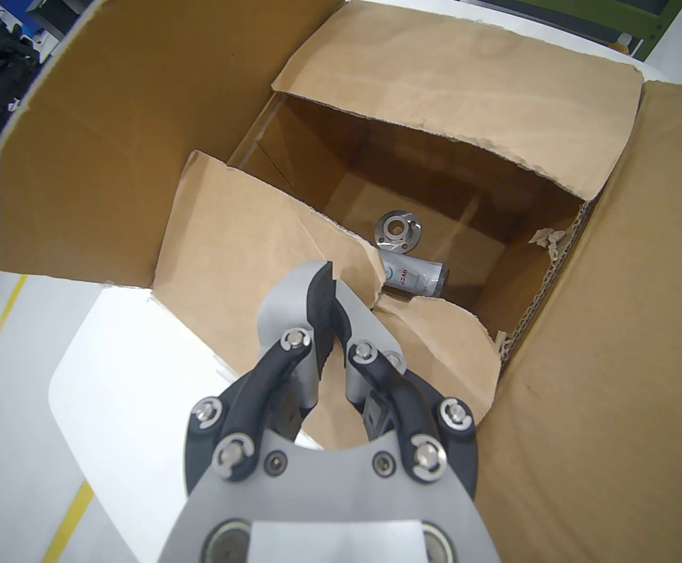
Need the farther of pixel (72, 118) and pixel (380, 134) from the camera.
pixel (380, 134)
What's the depth of pixel (347, 508) in this frame, in millimetres? No need to be exact. Digits only.
52
Which lies at the greater depth: pixel (404, 406) or pixel (512, 61)?
pixel (512, 61)
Quick one: depth of pixel (544, 88), in millimetres? No need to be exact. Digits only.
147
Report the depth value at pixel (456, 39). Use millimetres. No need to be exact. Digits only.
164
